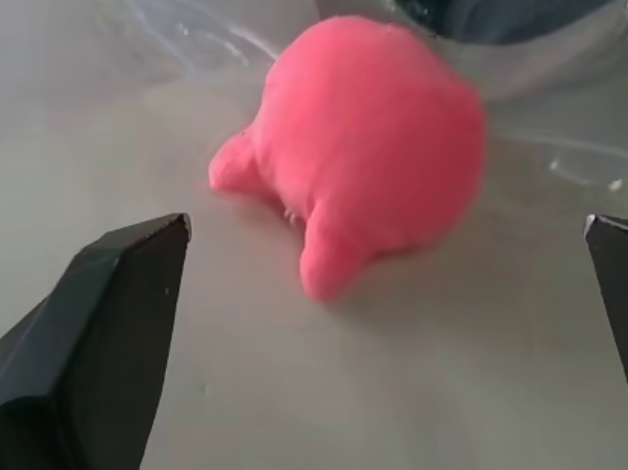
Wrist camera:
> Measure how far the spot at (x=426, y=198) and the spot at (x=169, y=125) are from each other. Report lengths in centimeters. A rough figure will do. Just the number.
12
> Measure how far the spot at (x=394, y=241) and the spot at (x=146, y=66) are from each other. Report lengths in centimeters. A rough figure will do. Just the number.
16
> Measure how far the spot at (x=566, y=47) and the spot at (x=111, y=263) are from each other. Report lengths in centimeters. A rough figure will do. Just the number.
26
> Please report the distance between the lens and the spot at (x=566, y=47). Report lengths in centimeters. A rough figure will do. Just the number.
27
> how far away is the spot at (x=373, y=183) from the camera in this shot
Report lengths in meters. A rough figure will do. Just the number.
0.19
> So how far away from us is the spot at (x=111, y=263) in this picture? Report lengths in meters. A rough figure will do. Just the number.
0.07
